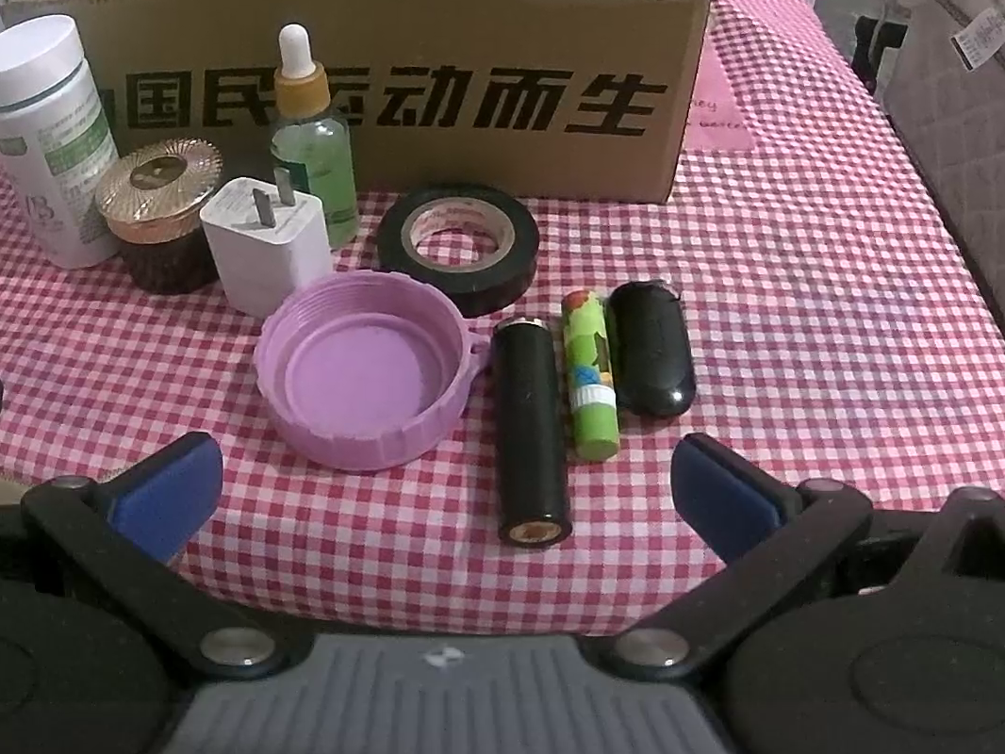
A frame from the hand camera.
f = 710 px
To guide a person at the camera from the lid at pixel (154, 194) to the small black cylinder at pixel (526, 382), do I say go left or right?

right

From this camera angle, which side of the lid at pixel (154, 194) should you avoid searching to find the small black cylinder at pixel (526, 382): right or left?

left

